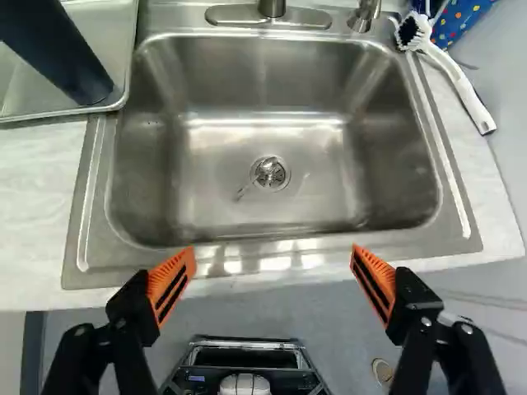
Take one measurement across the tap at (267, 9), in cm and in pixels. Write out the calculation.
True span ≈ 5.5 cm
Endpoints: (258, 9), (286, 9)
Span in the image = 286 - 258 = 28 px
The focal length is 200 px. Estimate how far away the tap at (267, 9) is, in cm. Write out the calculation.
Distance = focal length · true span / span in the image = 200 · 5.5 / 28 = 39.3 cm
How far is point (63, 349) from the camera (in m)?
0.090
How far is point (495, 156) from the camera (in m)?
0.376
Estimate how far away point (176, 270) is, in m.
0.147
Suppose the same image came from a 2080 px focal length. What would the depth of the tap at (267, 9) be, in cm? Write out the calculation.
Distance = focal length · true span / span in the image = 2080 · 5.5 / 28 = 408.6 cm
